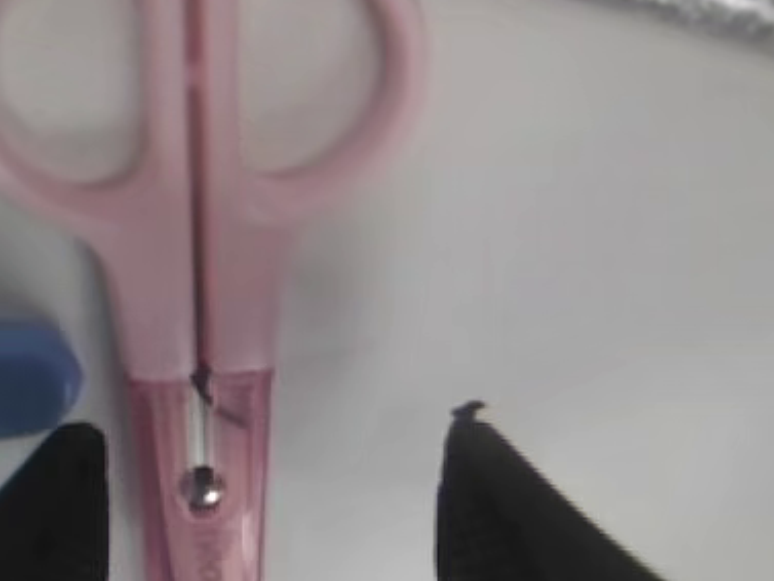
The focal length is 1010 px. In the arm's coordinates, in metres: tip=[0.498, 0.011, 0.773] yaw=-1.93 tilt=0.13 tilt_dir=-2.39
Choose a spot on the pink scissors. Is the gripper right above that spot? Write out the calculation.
Pink scissors: at (204, 245)
Spot straight below the gripper: (260, 430)
Offset right in the image ≈ -0.007 m
Offset up in the image ≈ 0.026 m
Image right, in the arm's axes = (cos(yaw), sin(yaw)) = (cos(-1.93), sin(-1.93)) = (-0.352, -0.936)
Image up, in the arm's axes = (-sin(yaw), cos(yaw)) = (0.936, -0.352)
Move = offset right × image right + offset up × image up = -0.007 × (-0.352, -0.936) + 0.026 × (0.936, -0.352) = (0.027, -0.003) m
Goal = tip + move = (0.498, 0.011) + (0.027, -0.003) = (0.525, 0.008) m
Distance to move = √(0.027² + (-0.003)²) = 0.027 m
Lined up (within 0.02 m)? 0.027 ≥ 0.02, so no
